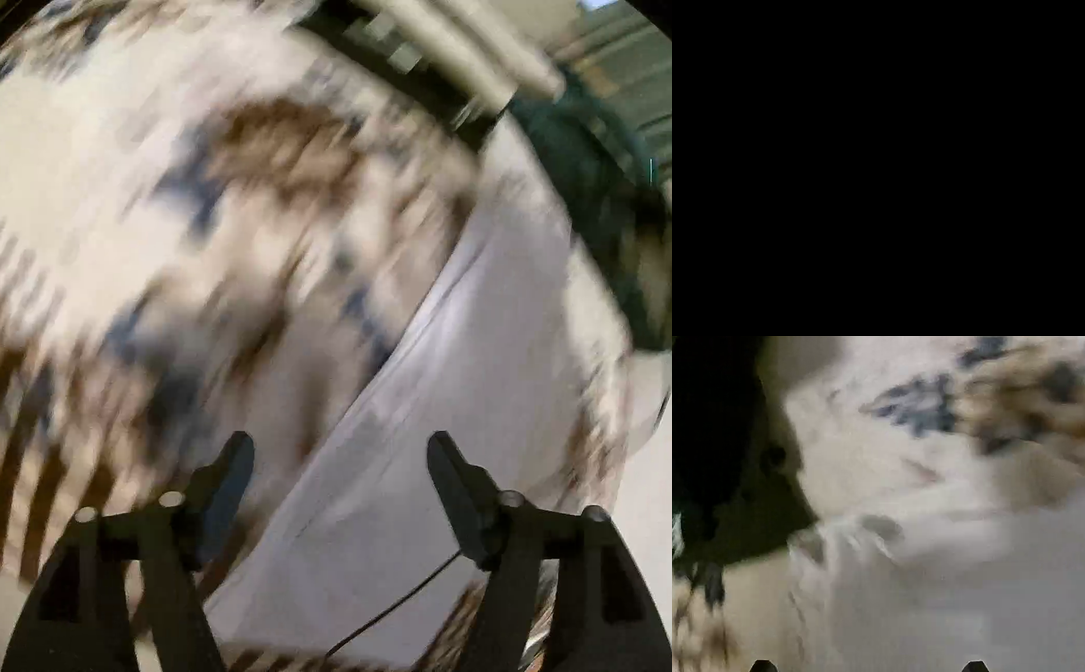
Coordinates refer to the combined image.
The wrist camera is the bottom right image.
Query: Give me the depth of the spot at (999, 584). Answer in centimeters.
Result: Along the camera's viewing axis, the spot at (999, 584) is 16.7 centimeters out.
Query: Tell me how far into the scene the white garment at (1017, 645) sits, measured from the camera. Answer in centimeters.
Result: The camera sees the white garment at (1017, 645) at a depth of 15.4 centimeters.
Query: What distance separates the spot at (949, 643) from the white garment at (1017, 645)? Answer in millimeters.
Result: The 3D distance between the spot at (949, 643) and the white garment at (1017, 645) comes to 35 millimeters.
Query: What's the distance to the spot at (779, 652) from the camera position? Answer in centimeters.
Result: The depth of the spot at (779, 652) is 20.0 centimeters.
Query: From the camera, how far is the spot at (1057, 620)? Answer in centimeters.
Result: The spot at (1057, 620) has a depth from the camera of 15.0 centimeters.
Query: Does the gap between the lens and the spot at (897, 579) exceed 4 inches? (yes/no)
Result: yes
